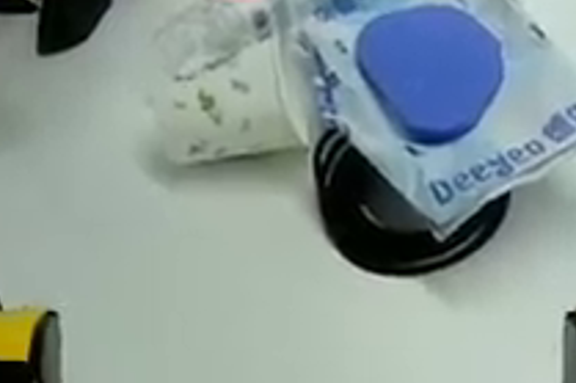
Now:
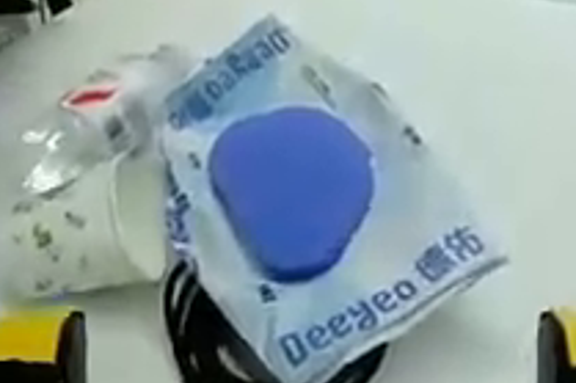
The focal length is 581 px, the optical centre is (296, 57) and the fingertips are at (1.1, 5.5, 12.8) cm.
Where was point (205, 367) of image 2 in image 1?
[348, 221]
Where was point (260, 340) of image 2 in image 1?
[410, 186]
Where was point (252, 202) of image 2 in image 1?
[395, 80]
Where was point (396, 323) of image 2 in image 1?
[528, 171]
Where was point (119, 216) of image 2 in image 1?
[283, 84]
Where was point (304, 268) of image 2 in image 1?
[445, 131]
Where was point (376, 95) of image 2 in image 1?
out of view
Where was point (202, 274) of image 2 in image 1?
[353, 135]
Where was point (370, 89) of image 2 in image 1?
out of view
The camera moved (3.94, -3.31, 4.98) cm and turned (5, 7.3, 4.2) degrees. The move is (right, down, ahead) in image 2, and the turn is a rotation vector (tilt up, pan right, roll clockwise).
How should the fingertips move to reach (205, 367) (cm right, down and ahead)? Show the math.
Match in image 1: (348, 221)
Lens distortion: too large to triangulate
Depth by eye ≈ 23.5 cm
Right of the camera ≈ -4.2 cm
Down from the camera ≈ 14.2 cm
Offset = (right, down, depth) - fingertips = (-4.2, 14.2, 23.5) - (1.1, 5.5, 12.8) = (-5.3, 8.7, 10.7) cm
Would the fingertips close on that exact spot? no
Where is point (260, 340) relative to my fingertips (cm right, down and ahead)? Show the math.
Match in image 1: (410, 186)
Lens distortion: too large to triangulate
Depth by eye ≈ 21.3 cm
Right of the camera ≈ -1.5 cm
Down from the camera ≈ 11.4 cm
Offset = (right, down, depth) - fingertips = (-1.5, 11.4, 21.3) - (1.1, 5.5, 12.8) = (-2.6, 5.9, 8.5) cm
Would the fingertips close on that exact spot? no
